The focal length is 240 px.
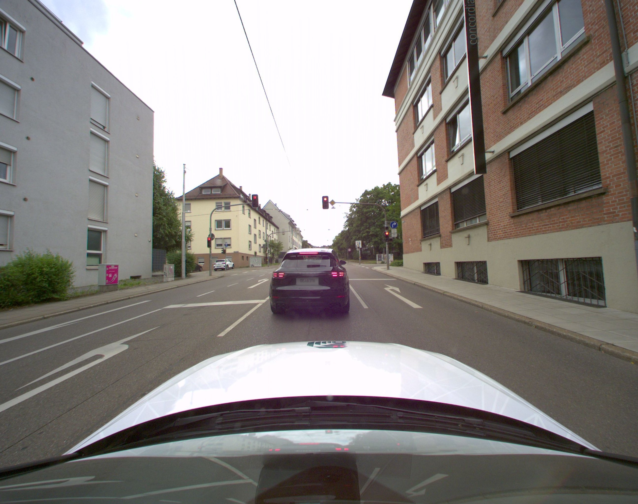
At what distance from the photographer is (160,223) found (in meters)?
19.0

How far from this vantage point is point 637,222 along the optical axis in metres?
4.84

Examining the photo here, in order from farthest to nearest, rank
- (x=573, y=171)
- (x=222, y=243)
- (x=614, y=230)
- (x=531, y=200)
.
(x=222, y=243) → (x=531, y=200) → (x=573, y=171) → (x=614, y=230)

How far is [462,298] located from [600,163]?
447 cm

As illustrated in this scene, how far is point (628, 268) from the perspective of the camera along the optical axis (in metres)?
5.10

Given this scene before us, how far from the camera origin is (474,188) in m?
10.4

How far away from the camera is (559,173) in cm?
661

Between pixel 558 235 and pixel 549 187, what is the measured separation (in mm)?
1424

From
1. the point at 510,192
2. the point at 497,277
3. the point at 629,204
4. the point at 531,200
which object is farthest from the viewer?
the point at 497,277

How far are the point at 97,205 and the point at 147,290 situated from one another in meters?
6.75

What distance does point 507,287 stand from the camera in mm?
8439

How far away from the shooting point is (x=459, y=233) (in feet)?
37.5

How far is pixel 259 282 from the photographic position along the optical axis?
43.5 feet

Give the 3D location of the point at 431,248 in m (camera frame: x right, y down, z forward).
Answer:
(6.55, -0.10, 14.49)

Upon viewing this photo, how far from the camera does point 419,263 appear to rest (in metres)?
16.4

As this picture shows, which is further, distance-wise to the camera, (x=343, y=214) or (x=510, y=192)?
(x=343, y=214)

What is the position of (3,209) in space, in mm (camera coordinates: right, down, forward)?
(-12992, -1655, 9687)

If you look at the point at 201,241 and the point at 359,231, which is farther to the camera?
the point at 359,231

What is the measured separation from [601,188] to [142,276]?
74.1ft

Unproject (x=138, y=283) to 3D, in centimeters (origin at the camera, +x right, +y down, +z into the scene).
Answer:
(-1041, 180, 1345)

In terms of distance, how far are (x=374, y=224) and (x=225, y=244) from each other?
81.8 feet

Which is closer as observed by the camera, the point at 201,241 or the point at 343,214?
the point at 201,241

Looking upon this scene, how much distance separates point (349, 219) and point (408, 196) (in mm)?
36216
